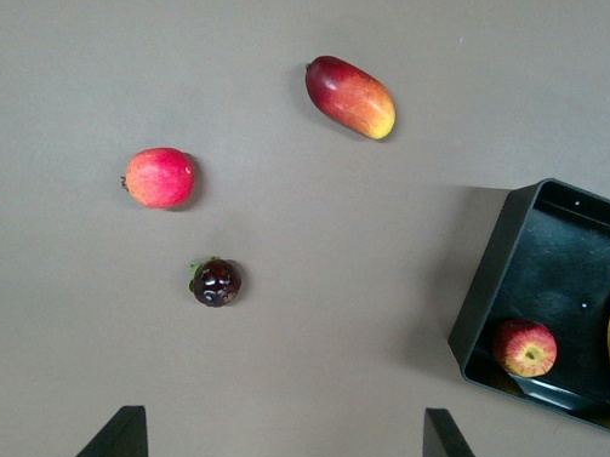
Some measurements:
Relative to the jaws, the side-to-side position of the smooth red round fruit seen at <158, 177> is 171mm left.
Relative to the jaws, the side-to-side position of the small dark fruit seen at <215, 285> is 111mm left.
The camera is separated from the small dark fruit seen at <215, 285> by 574mm.
The depth at the smooth red round fruit seen at <158, 177> is 541mm.
